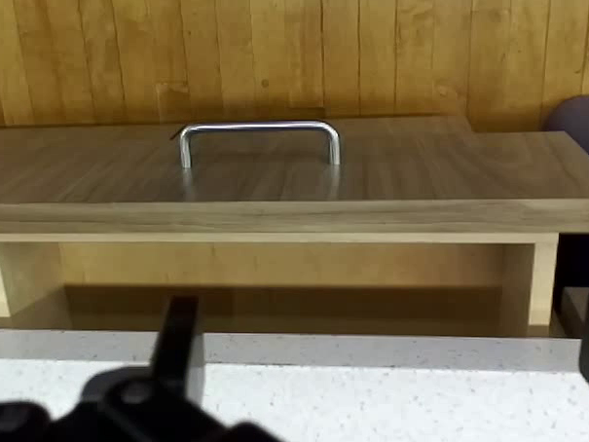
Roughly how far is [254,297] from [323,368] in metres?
0.17

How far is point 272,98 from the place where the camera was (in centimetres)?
122.3

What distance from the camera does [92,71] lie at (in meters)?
1.24

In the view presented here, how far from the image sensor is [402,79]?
3.901ft

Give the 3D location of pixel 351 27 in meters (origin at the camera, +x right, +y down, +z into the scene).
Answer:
(0.091, -0.311, 1.170)

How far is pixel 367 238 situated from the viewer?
42.9cm

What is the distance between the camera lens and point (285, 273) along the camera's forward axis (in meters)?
0.54

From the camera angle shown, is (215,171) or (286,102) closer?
(215,171)

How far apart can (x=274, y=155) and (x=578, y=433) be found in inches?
10.46

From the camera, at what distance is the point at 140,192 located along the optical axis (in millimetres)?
457

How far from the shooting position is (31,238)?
454 millimetres

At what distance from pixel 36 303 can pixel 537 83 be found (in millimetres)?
916

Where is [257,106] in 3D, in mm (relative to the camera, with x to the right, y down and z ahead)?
(-64, -196, 1230)

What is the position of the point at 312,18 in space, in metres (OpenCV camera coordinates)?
(0.027, -0.326, 1.171)

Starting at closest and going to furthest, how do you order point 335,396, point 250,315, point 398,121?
point 335,396
point 250,315
point 398,121

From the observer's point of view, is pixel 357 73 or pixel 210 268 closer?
pixel 210 268

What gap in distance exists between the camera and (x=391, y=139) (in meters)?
0.54

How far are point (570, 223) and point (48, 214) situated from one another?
12.18 inches

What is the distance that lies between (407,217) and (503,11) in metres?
0.83

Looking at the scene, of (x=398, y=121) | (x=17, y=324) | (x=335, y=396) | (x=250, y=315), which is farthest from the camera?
(x=398, y=121)

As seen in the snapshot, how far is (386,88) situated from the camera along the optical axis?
1197 millimetres

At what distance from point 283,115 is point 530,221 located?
33.61 inches
